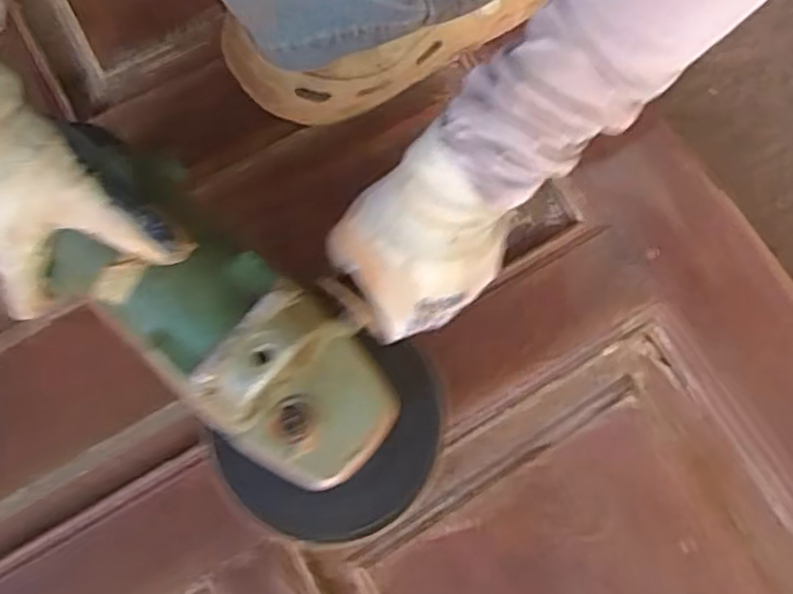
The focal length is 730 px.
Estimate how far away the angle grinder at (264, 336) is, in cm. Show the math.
Endpoints: (56, 123), (443, 422)
Real size ≈ 27.6 cm
Size in the image = √((443 − 56)² + (422 − 123)²) = 489 px
Depth = focal length × real size ÷ size in the image = 730 × 27.6 ÷ 489 = 41.2 cm
